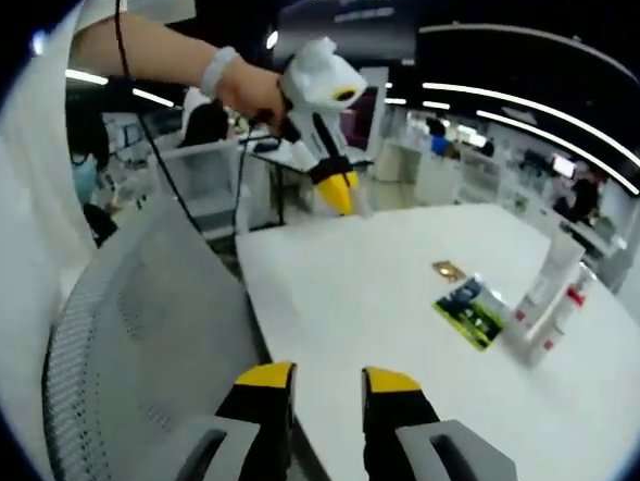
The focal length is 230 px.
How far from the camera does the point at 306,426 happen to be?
0.171 m

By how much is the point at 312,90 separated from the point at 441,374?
0.348 m

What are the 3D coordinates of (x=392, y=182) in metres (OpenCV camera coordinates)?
(1.184, -0.968, 3.572)

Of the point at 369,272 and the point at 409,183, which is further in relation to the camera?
the point at 409,183

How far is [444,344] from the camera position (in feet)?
0.851

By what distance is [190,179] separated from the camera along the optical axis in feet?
2.808

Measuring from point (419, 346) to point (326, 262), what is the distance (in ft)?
0.715

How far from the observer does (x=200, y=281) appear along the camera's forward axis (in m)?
0.233

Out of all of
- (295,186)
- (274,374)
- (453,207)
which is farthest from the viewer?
(295,186)

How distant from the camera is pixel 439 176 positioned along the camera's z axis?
2430 millimetres

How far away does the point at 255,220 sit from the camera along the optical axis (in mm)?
1626

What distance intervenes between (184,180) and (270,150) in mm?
435

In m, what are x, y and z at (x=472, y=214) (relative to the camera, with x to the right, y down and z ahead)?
(0.567, -0.107, 0.727)

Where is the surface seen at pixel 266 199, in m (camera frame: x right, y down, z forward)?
(-0.402, -0.312, 1.700)

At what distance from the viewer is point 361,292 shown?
350 millimetres

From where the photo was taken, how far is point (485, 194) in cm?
157.6

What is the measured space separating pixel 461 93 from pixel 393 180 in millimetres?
2978

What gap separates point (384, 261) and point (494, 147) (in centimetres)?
562.6

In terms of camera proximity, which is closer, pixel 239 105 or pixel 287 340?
pixel 239 105

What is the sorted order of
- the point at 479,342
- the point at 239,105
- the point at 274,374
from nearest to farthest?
1. the point at 274,374
2. the point at 239,105
3. the point at 479,342

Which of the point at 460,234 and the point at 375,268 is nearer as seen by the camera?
the point at 375,268

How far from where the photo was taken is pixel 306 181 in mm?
2125

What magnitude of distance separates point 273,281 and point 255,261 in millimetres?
65
